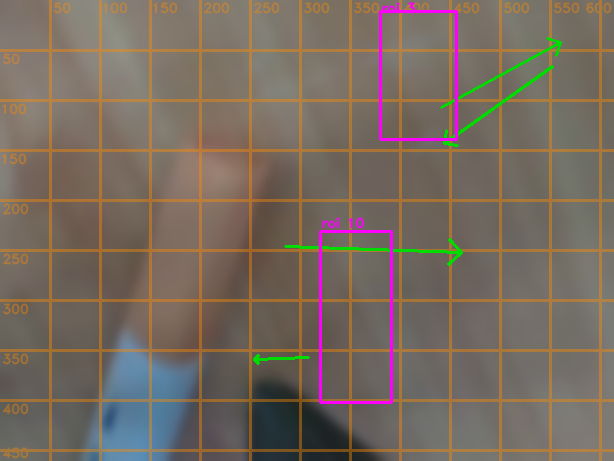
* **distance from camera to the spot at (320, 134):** 13.5 cm
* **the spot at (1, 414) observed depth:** 14.6 cm
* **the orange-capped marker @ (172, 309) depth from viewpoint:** 13.7 cm
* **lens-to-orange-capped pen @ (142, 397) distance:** 13.9 cm
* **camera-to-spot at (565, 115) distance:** 13.9 cm
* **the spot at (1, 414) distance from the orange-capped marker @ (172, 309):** 3.5 cm
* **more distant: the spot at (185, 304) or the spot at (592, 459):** The spot at (592, 459)
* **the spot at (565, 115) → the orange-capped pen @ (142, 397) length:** 7.0 cm
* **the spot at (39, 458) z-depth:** 15.0 cm
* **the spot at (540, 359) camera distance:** 15.4 cm
